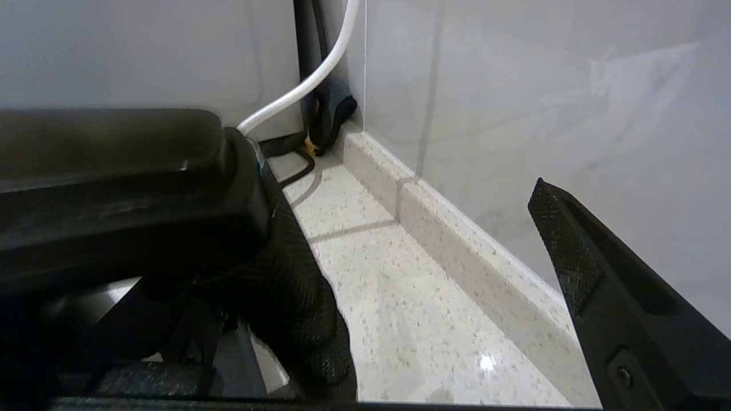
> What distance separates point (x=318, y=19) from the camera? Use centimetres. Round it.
33 cm, roughly.
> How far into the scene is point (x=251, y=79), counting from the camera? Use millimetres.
Looks like 332 mm.
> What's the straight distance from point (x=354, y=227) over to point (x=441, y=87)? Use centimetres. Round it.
I'd say 13 cm.
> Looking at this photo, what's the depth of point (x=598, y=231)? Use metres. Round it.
Depth: 0.09 m.
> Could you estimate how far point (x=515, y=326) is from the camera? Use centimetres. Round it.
Approximately 22 cm.
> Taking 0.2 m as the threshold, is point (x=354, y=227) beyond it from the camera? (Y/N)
Y
